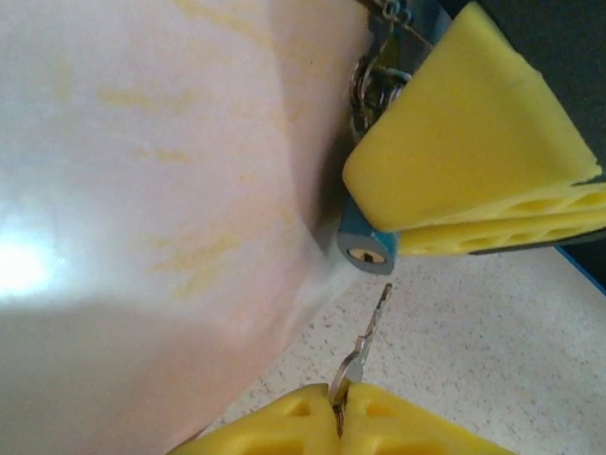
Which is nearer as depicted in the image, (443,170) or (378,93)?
(443,170)

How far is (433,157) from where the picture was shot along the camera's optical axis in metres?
0.081

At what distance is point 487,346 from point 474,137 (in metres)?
0.308

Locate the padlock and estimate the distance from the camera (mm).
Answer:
(367, 246), 93 mm

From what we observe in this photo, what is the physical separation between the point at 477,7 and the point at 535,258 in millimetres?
531

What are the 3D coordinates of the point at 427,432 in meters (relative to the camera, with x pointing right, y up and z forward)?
(0.019, -0.032, 0.070)

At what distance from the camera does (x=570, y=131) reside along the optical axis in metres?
0.072

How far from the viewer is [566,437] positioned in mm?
313

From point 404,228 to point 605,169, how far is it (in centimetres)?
3.4

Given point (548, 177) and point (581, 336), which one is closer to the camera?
point (548, 177)

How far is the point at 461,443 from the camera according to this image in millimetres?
67

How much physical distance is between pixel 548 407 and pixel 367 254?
0.313 metres

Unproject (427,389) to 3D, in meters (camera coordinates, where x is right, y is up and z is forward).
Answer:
(0.075, -0.097, 0.274)

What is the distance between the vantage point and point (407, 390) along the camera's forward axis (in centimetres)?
26.4

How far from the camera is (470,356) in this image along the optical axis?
0.322 m

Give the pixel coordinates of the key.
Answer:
(364,336)

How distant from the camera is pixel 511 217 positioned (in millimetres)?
85

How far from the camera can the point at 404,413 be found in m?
0.076

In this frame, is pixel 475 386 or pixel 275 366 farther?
pixel 475 386
